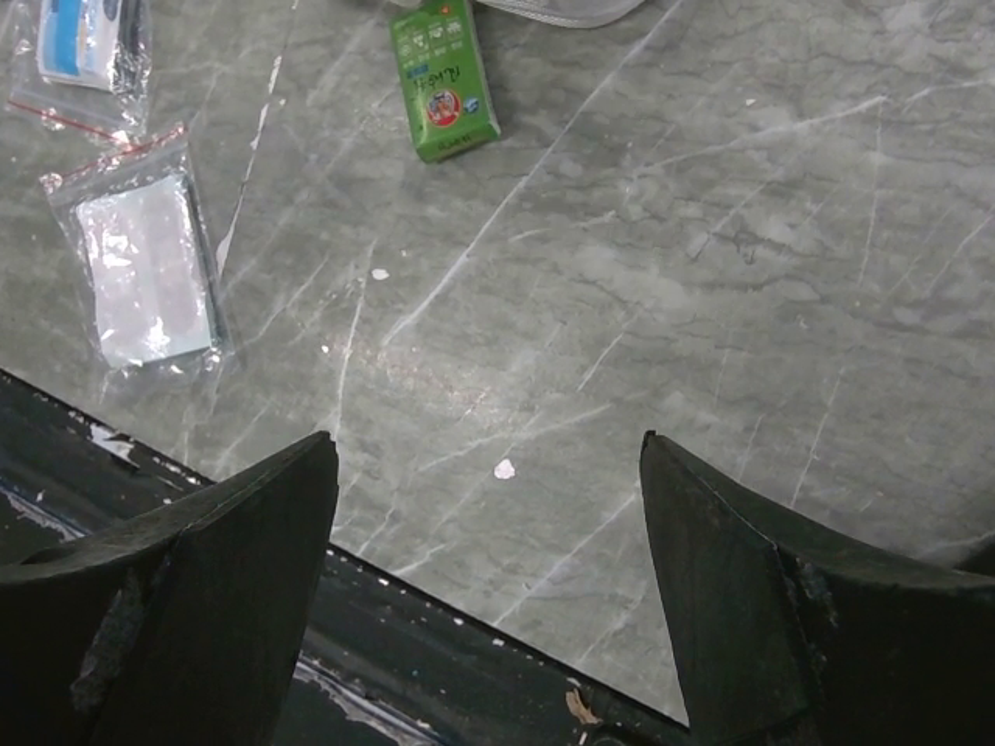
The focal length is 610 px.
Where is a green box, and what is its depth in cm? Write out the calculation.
Pixel: (443, 80)
Opposite edges: (401, 88), (484, 68)
Size in pixels = sqrt((484 - 401)^2 + (88 - 68)^2) = 85 px
Physical size ≈ 3.6 cm
Distance = focal length * physical size / size in pixels = 610 * 3.6 / 85 = 25.8 cm
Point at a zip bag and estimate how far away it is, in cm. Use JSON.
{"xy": [142, 264], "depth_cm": 30.9}
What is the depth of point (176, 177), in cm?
30.6
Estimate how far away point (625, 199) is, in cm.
25.2
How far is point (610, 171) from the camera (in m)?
0.253
